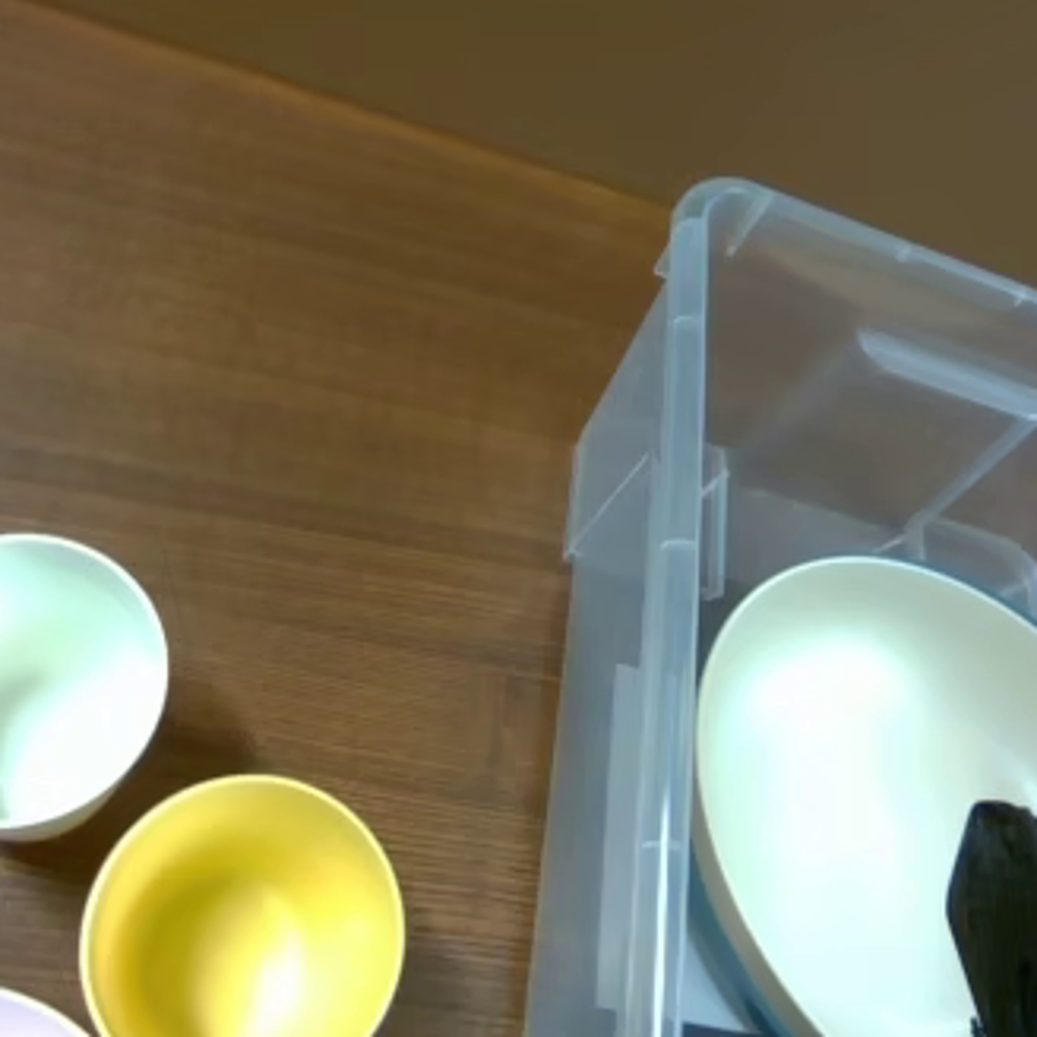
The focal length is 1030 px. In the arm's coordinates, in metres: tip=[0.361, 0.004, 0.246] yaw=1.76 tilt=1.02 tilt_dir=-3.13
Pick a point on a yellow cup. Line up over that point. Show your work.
Yellow cup: at (245, 908)
Spot straight below the gripper: (223, 1016)
Offset right in the image ≈ 0.002 m
Offset up in the image ≈ 0.029 m
Image right, in the arm's axes = (cos(yaw), sin(yaw)) = (cos(1.76), sin(1.76)) = (-0.188, 0.982)
Image up, in the arm's axes = (-sin(yaw), cos(yaw)) = (-0.982, -0.188)
Move = offset right × image right + offset up × image up = 0.002 × (-0.188, 0.982) + 0.029 × (-0.982, -0.188) = (-0.029, -0.003) m
Goal = tip + move = (0.361, 0.004) + (-0.029, -0.003) = (0.332, 0.001) m
Distance to move = √((-0.029)² + (-0.003)²) = 0.029 m
Lined up already (within 0.02 m)? 0.029 ≥ 0.02, so no
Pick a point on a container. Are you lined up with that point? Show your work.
Container: at (867, 403)
Spot straight below the gripper: (223, 1016)
Offset right in the image ≈ 0.222 m
Offset up in the image ≈ 0.223 m
Image right, in the arm's axes = (cos(yaw), sin(yaw)) = (cos(1.76), sin(1.76)) = (-0.188, 0.982)
Image up, in the arm's axes = (-sin(yaw), cos(yaw)) = (-0.982, -0.188)
Move = offset right × image right + offset up × image up = 0.222 × (-0.188, 0.982) + 0.223 × (-0.982, -0.188) = (-0.261, 0.176) m
Goal = tip + move = (0.361, 0.004) + (-0.261, 0.176) = (0.100, 0.180) m
Distance to move = √((-0.261)² + 0.176²) = 0.315 m
Lined up (within 0.02 m)? 0.315 ≥ 0.02, so no
